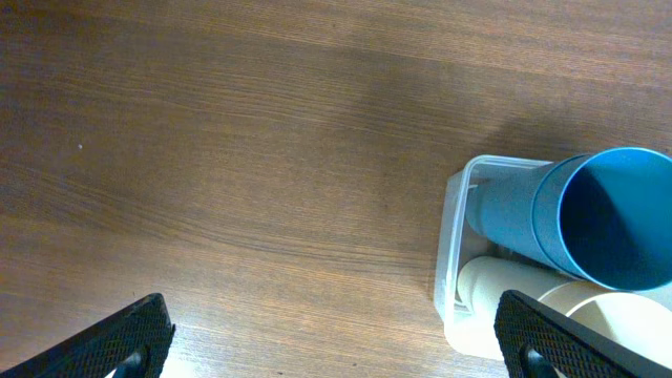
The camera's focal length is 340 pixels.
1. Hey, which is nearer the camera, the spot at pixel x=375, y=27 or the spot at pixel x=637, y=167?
spot at pixel x=637, y=167
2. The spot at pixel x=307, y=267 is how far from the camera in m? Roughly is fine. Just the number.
0.42
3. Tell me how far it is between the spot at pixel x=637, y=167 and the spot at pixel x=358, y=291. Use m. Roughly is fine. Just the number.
0.29
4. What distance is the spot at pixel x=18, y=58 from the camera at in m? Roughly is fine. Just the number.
0.45
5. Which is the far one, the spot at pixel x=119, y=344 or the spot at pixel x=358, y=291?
spot at pixel x=358, y=291
